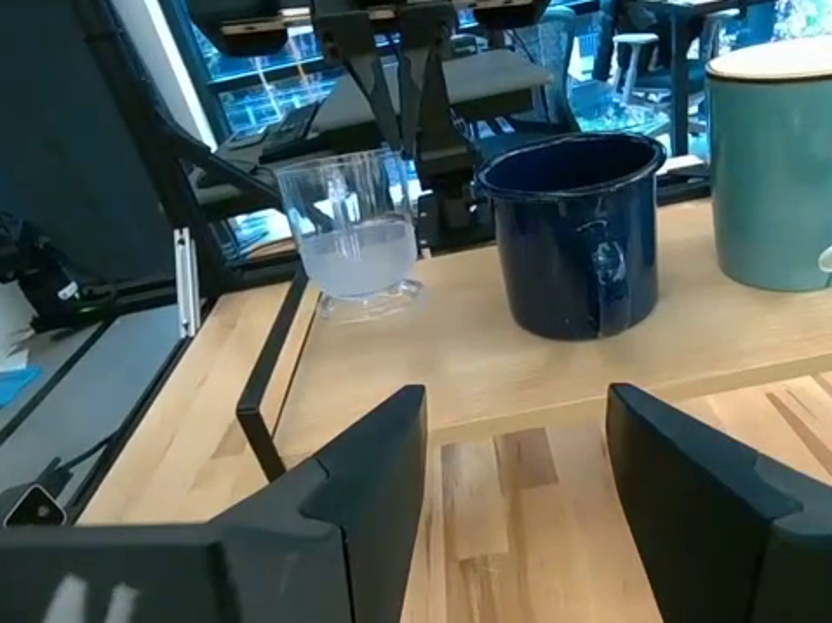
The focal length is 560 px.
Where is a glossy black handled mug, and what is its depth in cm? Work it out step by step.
Location: (589, 237)
Edges: (496, 236), (655, 236)
Apparent size = 655 - 496 = 159 px
Actual size ≈ 8.3 cm
Distance from the camera = focal length · actual size / apparent size = 560 · 8.3 / 159 = 29.2 cm
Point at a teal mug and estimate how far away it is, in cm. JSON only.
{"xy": [810, 93], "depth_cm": 25.4}
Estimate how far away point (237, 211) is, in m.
1.037
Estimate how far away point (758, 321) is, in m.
0.301
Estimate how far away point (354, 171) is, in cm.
29.8
